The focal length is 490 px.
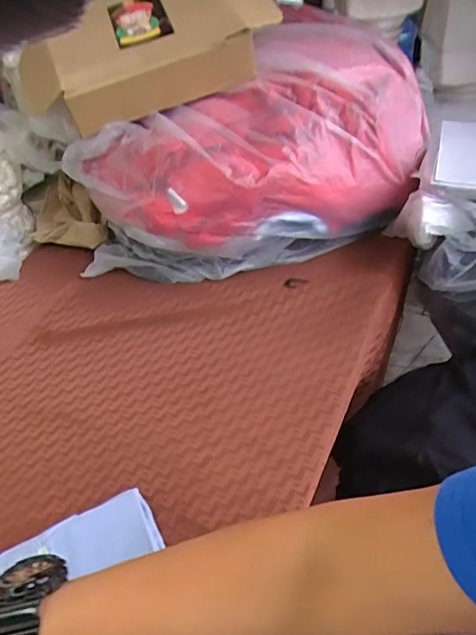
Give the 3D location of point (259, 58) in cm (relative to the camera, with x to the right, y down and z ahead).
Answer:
(3.0, -37.0, 70.0)

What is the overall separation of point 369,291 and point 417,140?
27.8 centimetres

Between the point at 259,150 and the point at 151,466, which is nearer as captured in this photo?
the point at 151,466

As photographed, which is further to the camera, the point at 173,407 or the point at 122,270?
the point at 122,270

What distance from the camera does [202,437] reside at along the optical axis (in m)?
0.583

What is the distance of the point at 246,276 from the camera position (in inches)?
29.57

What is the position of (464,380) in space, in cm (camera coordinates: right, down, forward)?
(29.2, 8.1, 62.4)

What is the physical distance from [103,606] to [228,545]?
0.309ft

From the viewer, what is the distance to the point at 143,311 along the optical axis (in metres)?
0.734

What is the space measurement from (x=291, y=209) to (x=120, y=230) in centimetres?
27.5

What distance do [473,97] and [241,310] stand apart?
0.666 metres

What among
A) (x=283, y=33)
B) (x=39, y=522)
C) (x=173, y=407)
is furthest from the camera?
(x=283, y=33)

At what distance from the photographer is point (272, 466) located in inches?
21.34

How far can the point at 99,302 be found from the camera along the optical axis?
768 mm

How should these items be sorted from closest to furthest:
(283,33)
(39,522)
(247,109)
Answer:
(39,522) < (247,109) < (283,33)

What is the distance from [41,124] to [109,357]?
36.8 centimetres

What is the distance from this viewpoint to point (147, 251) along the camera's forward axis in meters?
0.765

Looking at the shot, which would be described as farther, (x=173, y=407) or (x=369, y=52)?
(x=369, y=52)

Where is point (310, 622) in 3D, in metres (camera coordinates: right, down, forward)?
(0.045, 0.187, 0.294)

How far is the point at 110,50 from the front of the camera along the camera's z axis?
0.679m

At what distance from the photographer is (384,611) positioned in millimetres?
273

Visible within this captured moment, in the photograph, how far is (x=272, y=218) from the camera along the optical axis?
0.673 m

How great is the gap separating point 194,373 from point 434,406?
31.2 centimetres
